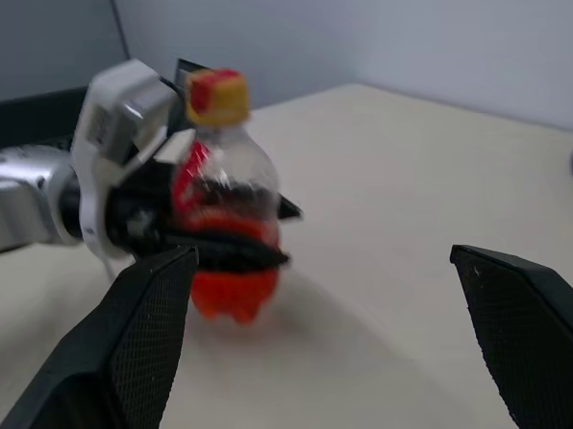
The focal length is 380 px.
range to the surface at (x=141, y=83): 7.4in
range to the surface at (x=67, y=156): 9.5in
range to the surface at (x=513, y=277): 3.0in
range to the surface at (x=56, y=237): 9.3in
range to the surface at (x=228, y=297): 8.9in
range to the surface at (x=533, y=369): 2.7in
